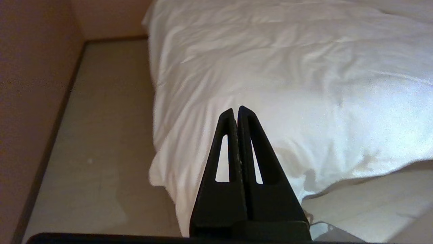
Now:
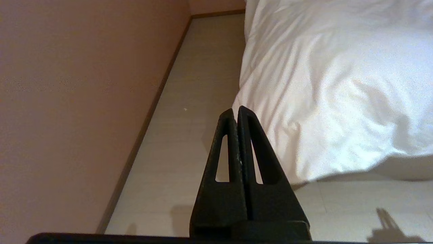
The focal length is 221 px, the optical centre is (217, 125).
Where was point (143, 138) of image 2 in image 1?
[32, 212]
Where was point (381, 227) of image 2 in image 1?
out of view
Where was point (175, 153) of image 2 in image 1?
[82, 222]
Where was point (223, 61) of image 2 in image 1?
[130, 96]
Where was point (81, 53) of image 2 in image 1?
out of view
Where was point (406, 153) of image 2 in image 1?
[314, 193]
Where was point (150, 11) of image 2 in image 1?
[24, 43]
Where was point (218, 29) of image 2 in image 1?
[119, 57]
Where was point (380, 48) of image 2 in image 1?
[284, 111]
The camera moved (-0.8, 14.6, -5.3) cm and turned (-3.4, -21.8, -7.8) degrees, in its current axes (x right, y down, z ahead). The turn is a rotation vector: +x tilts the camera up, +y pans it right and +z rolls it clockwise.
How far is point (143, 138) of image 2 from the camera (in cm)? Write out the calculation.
In image 1: (32, 212)
Lens distortion: small
Without the rotation = (32, 212) rotated by (3.4, 21.8, 7.8) degrees = (140, 166)
Disparity in y = 166 − 138 = 28 px
Pixels from centre = 166 − 125 = 41 px
Depth = (focal length × move down − pixels from centre × move ahead) / disparity = (221 × 14.6 − 41 × (-5.3)) / 28 = (3226.6 − (-217.3)) / 28 = 3443.9 / 28 = 123.0 cm
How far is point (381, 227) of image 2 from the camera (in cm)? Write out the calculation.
In image 1: out of view, so can't triangulate
Depth ≈ 75.6 cm
